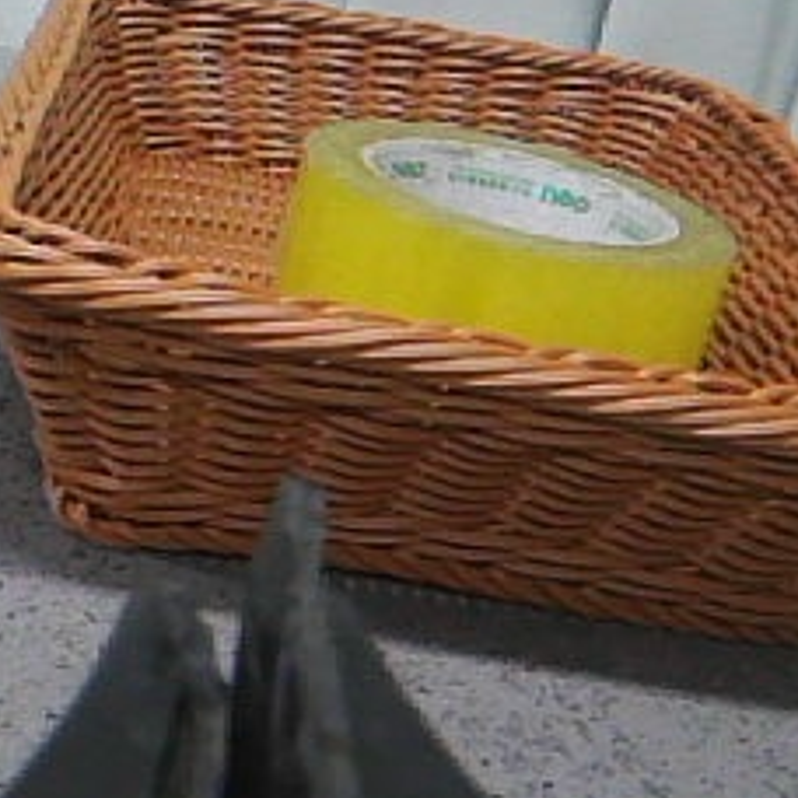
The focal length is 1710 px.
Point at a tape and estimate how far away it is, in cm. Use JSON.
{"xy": [449, 225], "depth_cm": 38.4}
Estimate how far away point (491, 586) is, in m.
0.353
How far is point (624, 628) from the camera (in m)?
0.362
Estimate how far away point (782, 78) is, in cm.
78.5
